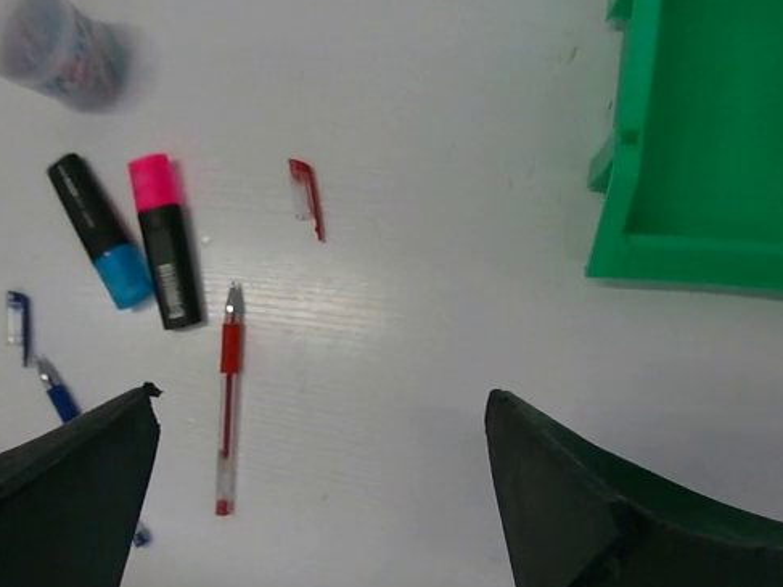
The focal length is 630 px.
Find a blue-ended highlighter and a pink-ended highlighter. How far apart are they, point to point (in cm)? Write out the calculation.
Blue-ended highlighter: at (116, 259), depth ≈ 37.8 cm
Pink-ended highlighter: at (153, 174), depth ≈ 37.4 cm
Difference across the image ≈ 5.5 cm
Depth difference = 37.8 - 37.4 = 0.4 cm
Distance = √(difference across the image² + depth difference²) = √(5.5² + 0.4²) = 5.5 cm
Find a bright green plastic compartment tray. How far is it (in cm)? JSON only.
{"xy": [717, 171], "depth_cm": 32.6}
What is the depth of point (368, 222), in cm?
36.4
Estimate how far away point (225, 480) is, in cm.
37.5
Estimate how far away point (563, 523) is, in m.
0.10
